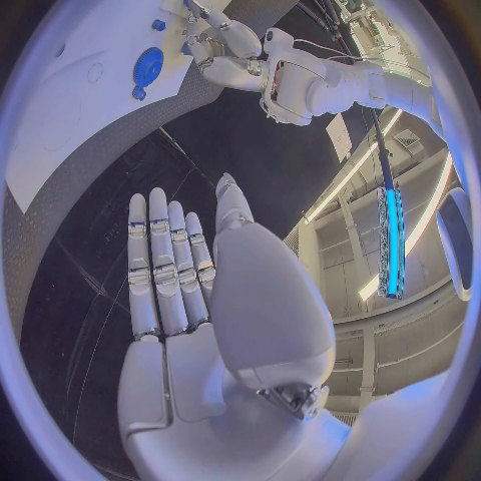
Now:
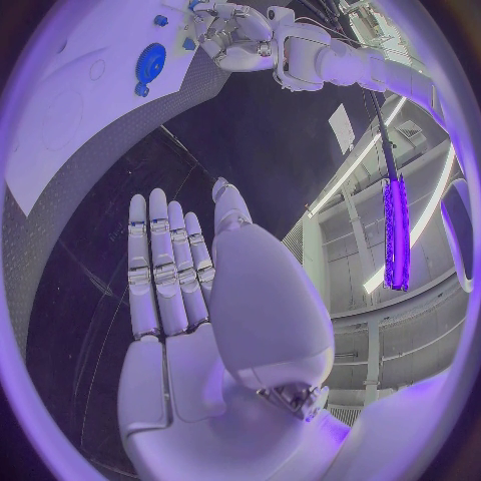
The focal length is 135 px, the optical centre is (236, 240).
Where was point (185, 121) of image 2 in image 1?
[184, 125]
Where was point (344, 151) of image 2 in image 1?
[341, 159]
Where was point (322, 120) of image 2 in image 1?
[319, 128]
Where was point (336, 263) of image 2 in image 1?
[331, 269]
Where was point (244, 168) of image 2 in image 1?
[240, 174]
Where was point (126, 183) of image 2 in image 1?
[123, 184]
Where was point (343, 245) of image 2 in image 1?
[339, 252]
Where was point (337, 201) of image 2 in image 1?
[333, 209]
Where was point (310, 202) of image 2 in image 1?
[306, 209]
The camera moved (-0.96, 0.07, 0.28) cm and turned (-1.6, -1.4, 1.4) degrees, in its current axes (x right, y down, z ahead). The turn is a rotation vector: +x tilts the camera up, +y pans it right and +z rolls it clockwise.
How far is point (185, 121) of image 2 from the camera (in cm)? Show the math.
In image 1: (184, 125)
Lens distortion: too large to triangulate
Estimated depth ≈ 77.4 cm
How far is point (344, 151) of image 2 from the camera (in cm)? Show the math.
In image 1: (341, 159)
Lens distortion: too large to triangulate
Estimated depth ≈ 89.1 cm
